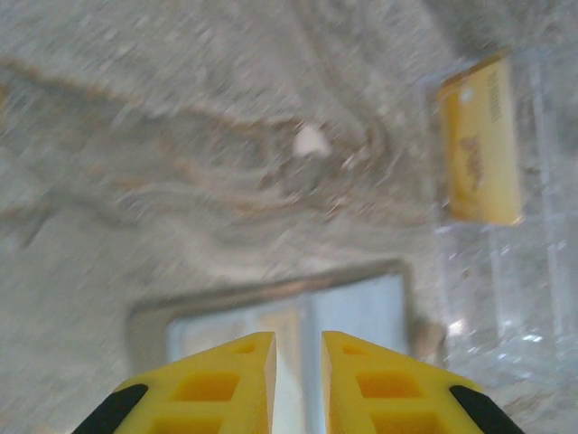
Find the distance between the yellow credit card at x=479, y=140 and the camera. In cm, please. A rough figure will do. 20
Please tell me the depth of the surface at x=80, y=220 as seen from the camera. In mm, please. 140
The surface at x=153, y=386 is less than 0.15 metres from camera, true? Yes
